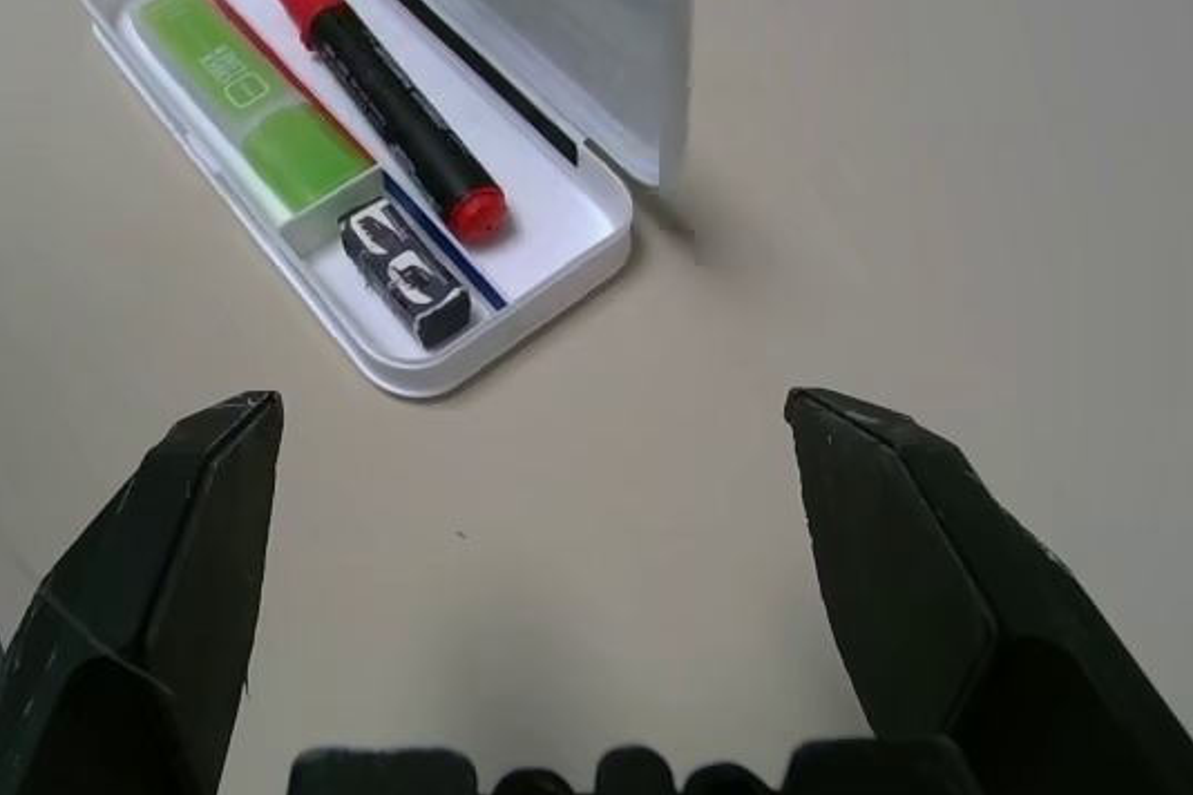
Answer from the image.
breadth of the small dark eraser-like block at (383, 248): 1.7cm.
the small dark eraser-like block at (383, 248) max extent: 4.4cm.
